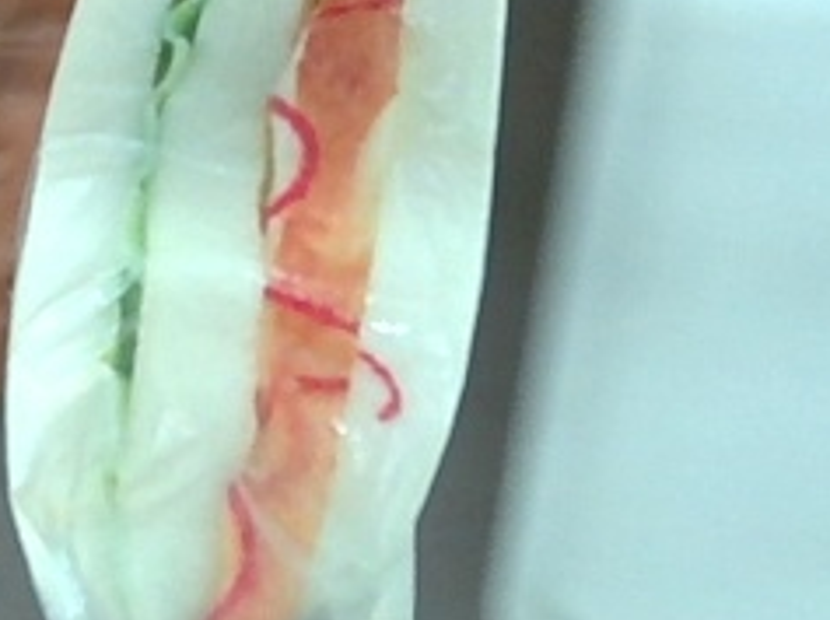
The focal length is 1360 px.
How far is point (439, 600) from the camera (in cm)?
35.4
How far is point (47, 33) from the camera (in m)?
0.297
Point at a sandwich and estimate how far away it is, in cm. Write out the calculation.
Location: (260, 260)
Opposite edges: (13, 342), (459, 389)
Apparent size = √((459 - 13)² + (389 - 342)²) = 448 px
Actual size ≈ 4.4 cm
Depth = focal length · actual size / apparent size = 1360 · 4.4 / 448 = 13.4 cm
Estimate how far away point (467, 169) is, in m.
0.140
